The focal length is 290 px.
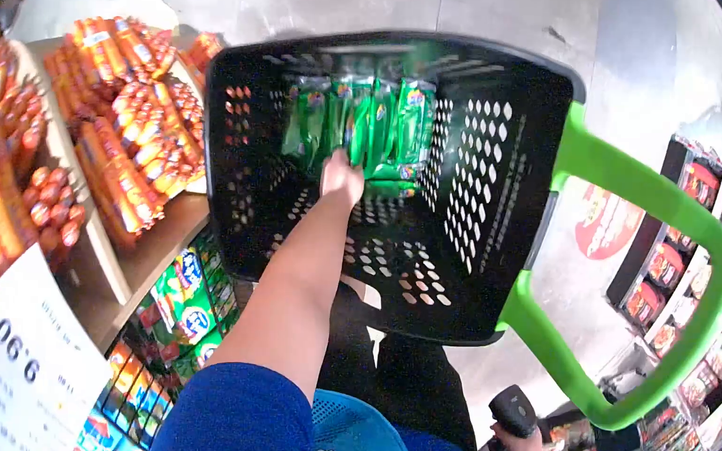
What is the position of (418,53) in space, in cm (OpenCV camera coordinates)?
(11.7, -37.5, 54.0)

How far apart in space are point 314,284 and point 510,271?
0.807 ft

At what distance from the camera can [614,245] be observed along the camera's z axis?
95.3cm

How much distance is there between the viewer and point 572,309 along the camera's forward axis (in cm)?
114.5

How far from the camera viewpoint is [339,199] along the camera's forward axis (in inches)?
16.71

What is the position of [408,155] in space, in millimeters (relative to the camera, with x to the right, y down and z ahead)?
(102, -156, 622)

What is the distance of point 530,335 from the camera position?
0.28 metres

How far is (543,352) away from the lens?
26.0 centimetres

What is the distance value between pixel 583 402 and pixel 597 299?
1.39 metres

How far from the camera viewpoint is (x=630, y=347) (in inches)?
54.26

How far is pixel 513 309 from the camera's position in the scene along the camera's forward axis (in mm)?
319

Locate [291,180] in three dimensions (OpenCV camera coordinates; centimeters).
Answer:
(-18.3, -12.1, 74.8)

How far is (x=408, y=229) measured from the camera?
0.64 meters

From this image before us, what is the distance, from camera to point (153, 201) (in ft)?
0.92
